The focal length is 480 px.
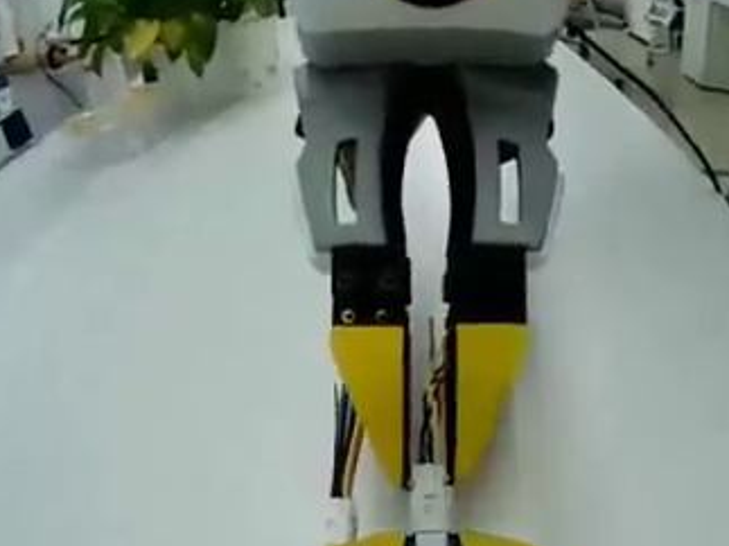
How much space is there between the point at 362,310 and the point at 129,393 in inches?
6.63

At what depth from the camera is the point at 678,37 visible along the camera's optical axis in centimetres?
320.4

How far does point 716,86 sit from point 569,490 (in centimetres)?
394.4

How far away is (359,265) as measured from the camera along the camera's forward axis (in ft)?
0.479

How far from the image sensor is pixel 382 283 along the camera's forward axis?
0.477ft

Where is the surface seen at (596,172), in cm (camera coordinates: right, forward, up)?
(17.6, 33.2, 8.1)

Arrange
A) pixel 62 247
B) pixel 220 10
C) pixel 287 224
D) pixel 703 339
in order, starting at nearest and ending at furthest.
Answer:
pixel 703 339
pixel 287 224
pixel 62 247
pixel 220 10

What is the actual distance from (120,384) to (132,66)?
58.8cm

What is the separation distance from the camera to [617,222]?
278 millimetres

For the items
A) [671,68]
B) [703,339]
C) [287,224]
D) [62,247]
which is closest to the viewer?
[703,339]

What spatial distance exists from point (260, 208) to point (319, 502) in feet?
0.833

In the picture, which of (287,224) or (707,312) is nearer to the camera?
(707,312)

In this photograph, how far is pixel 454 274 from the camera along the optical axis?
0.144 meters

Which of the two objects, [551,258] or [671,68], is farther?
[671,68]

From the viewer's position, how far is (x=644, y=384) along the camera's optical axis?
178mm

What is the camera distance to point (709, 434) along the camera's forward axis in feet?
0.491

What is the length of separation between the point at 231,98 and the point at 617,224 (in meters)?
0.568

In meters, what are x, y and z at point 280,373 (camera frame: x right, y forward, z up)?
(-0.042, 0.228, -0.048)

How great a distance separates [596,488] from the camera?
148mm

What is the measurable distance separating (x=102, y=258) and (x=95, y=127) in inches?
16.46

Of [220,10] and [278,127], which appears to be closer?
[278,127]

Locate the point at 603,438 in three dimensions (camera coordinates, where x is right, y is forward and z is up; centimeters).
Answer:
(9.3, 16.4, -6.6)

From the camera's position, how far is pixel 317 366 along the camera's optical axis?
0.227 metres
